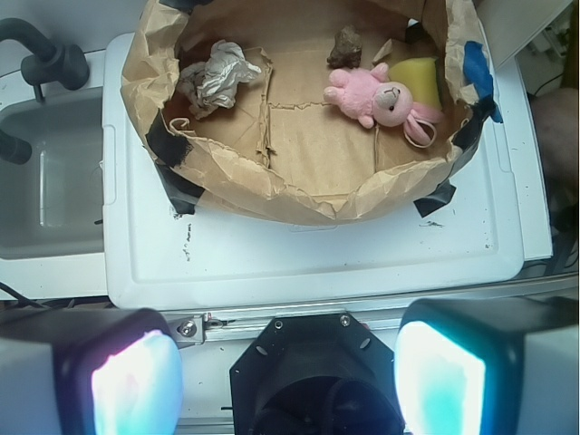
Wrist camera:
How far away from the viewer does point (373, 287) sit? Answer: 0.283 m
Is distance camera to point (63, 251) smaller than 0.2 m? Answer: No
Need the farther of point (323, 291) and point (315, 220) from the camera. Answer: Point (323, 291)
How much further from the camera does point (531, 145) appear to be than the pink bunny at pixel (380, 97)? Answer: 0.043 m
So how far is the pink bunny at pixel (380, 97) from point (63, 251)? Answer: 0.376 m
